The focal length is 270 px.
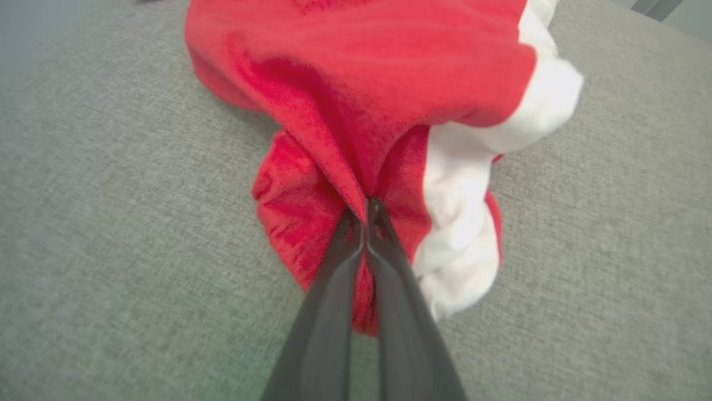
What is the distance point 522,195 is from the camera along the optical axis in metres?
0.116

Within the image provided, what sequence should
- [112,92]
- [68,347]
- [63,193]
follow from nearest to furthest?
[68,347], [63,193], [112,92]

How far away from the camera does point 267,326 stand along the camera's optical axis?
0.284 feet

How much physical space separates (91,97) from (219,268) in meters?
0.106

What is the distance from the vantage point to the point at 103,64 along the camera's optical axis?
0.128m

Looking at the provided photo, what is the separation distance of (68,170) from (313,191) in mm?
99

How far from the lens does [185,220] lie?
0.098 m

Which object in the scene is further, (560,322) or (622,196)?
(622,196)

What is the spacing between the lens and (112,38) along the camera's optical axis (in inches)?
5.33

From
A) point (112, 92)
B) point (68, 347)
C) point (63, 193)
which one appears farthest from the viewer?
point (112, 92)

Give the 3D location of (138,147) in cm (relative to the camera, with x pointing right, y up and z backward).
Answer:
(-8.9, 1.8, -10.9)

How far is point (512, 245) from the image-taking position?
10.6cm

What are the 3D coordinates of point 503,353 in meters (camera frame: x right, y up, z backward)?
(0.049, -0.054, -0.089)

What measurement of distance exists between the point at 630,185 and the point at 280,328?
166mm

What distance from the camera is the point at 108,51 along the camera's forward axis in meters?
0.132

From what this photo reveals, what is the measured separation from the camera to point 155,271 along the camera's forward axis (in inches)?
3.53

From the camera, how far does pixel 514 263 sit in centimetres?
10.3

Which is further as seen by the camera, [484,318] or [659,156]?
[659,156]

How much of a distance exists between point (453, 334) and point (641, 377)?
2.79 inches

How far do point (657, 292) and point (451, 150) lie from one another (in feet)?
0.346

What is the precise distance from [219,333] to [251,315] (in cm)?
1.1

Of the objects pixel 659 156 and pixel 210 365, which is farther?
pixel 659 156

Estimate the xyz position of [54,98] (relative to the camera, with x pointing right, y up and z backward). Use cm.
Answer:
(-14.0, 4.4, -11.8)
